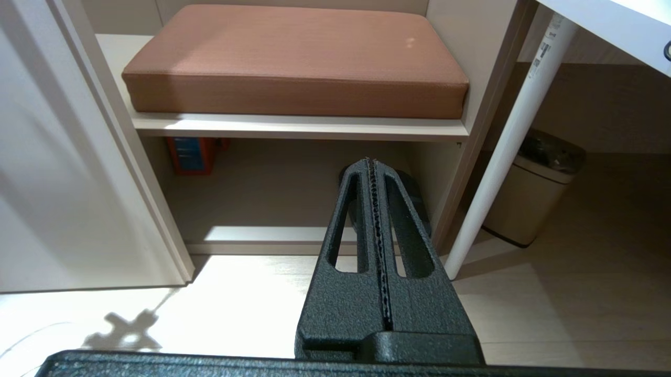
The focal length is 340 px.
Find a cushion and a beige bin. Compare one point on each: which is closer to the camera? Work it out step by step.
Cushion: pixel (238, 59), depth ≈ 67.8 cm
Beige bin: pixel (548, 161), depth ≈ 83.6 cm
Comparison: 67.8 < 83.6
Closer: cushion
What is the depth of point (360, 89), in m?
0.670
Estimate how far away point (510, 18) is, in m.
0.532
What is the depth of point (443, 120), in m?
0.721
